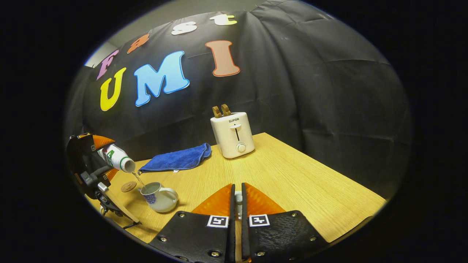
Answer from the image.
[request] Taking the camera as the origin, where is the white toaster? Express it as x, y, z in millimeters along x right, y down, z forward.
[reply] (-10, -32, 392)
